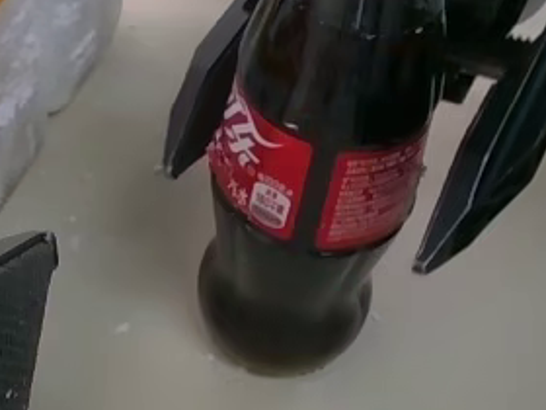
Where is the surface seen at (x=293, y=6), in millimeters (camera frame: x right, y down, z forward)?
(4, -42, 163)

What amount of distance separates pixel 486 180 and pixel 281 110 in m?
0.050

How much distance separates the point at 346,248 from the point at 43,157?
0.149 meters

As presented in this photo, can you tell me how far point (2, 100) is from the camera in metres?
0.246

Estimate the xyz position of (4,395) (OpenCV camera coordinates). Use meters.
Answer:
(-0.029, 0.020, 0.081)

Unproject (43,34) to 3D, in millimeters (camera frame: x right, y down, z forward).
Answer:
(-78, -58, 259)

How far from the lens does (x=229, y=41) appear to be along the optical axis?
0.705 ft

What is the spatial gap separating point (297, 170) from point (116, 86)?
0.168m

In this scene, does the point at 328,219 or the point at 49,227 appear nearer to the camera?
the point at 328,219

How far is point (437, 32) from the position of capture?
16.9 centimetres

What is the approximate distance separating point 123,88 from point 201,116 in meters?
0.116

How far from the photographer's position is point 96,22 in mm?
306

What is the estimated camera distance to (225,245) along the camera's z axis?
21.4cm

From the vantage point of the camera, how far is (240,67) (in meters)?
0.179

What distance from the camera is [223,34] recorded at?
218mm

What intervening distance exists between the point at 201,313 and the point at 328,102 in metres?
0.111

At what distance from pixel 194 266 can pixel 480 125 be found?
0.406ft

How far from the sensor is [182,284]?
269mm

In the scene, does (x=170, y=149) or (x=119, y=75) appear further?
(x=119, y=75)

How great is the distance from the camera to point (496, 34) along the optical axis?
0.206 metres

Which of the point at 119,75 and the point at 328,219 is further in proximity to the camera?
the point at 119,75
